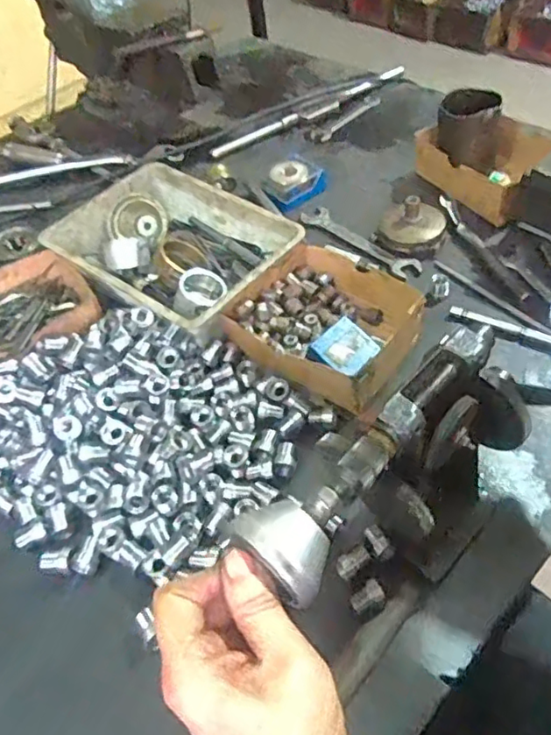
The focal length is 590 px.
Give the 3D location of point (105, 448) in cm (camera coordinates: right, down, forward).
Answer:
(-14.2, 6.6, 52.2)

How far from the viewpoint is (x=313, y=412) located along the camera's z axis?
53.4 cm

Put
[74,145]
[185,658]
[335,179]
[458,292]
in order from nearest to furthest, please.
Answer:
[185,658]
[458,292]
[335,179]
[74,145]

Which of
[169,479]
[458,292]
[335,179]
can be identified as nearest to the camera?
[169,479]

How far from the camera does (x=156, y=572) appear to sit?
1.507 ft

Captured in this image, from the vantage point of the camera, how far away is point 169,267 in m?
0.623

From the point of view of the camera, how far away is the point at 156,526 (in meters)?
0.481

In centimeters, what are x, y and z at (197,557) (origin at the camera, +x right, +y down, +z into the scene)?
(-5.7, 14.0, 46.1)

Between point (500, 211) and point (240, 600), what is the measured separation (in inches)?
22.00

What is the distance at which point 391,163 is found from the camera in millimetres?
802

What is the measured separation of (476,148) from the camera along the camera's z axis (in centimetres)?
74.1

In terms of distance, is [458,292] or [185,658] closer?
[185,658]

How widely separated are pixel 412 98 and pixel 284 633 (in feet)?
2.878

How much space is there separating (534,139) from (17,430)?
68.3 centimetres

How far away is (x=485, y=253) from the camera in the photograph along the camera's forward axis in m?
0.651

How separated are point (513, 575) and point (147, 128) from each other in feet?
2.677

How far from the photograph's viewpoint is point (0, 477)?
0.549m

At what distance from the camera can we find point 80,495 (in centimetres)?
51.2

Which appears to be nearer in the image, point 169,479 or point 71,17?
point 169,479

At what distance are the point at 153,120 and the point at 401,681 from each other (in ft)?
2.766

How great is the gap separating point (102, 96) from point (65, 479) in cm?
70.6

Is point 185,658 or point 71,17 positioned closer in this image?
point 185,658

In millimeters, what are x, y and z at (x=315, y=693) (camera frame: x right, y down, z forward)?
(18, 134, 255)
